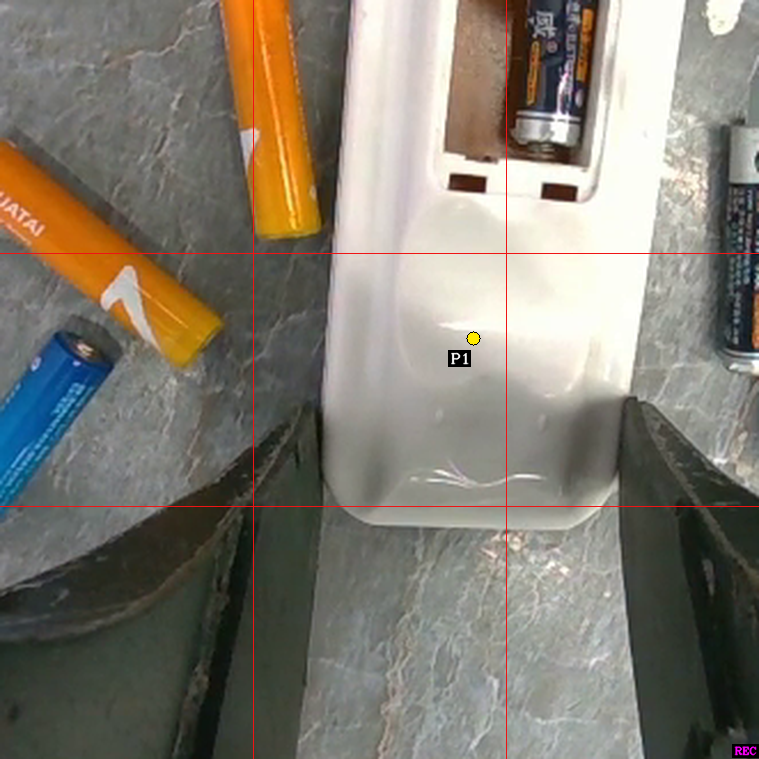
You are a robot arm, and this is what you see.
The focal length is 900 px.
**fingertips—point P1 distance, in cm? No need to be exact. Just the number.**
2

